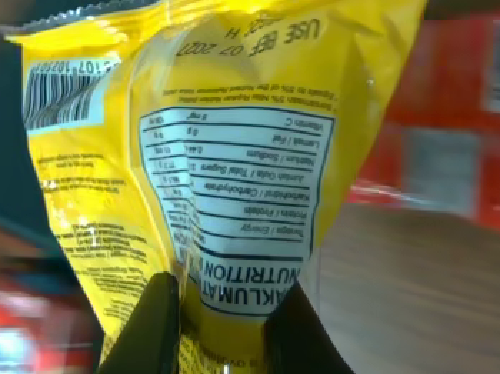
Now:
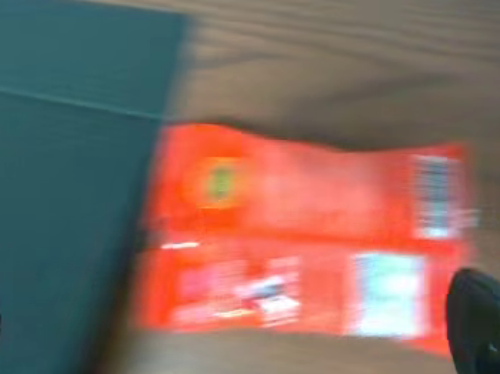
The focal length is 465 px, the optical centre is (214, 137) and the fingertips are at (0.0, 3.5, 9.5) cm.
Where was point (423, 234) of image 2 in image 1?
[495, 108]
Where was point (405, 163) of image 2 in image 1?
[487, 30]
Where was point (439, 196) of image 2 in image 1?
out of view
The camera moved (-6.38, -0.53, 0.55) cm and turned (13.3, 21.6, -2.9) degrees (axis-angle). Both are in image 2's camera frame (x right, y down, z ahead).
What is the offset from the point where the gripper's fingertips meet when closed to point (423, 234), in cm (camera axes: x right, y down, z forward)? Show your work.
In image 1: (495, 108)
Lens distortion: small
With the camera's turn undone = (495, 108) rotated by (-13.3, -21.6, 2.9) degrees = (292, 223)
Disparity in x = 292 − 423 = -131 px
Pixels from centre = 292 − 214 = 78 px
Depth = (focal length × move right − pixels from centre × move ahead) / disparity = (465 × (-6.38) − 78 × 0.55) / (-131) = (-2966.7 − 42.9) / (-131) = -3009.6 / (-131) = 23.0 cm
Right of the camera = (x − centre x) × depth / focal length = (423 − 214) × 23.0 / 465 = 10.3 cm
Down from the camera = (y − centre y) × depth / focal length = (234 − 137) × 23.0 / 465 = 4.8 cm
From the fingertips = (right, down, depth) − fingertips = (10.3, 4.8, 23.0) − (0.0, 3.5, 9.5) = (10.3, 1.3, 13.5) cm
Between the fingers? no
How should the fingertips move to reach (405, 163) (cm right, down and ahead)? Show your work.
In image 1: (487, 30)
Lens distortion: small
With the camera's turn undone = (487, 30) rotated by (-13.3, -21.6, 2.9) degrees = (284, 155)
Disparity in x = 284 − 405 = -121 px
Pixels from centre = 284 − 214 = 70 px
Depth = (focal length × move right − pixels from centre × move ahead) / disparity = (465 × (-6.38) − 70 × 0.55) / (-121) = (-2966.7 − 38.5) / (-121) = -3005.2 / (-121) = 24.8 cm
Right of the camera = (x − centre x) × depth / focal length = (405 − 214) × 24.8 / 465 = 10.2 cm
Down from the camera = (y − centre y) × depth / focal length = (163 − 137) × 24.8 / 465 = 1.4 cm
From the fingertips = (right, down, depth) − fingertips = (10.2, 1.4, 24.8) − (0.0, 3.5, 9.5) = (10.2, -2.1, 15.3) cm
Between the fingers? no
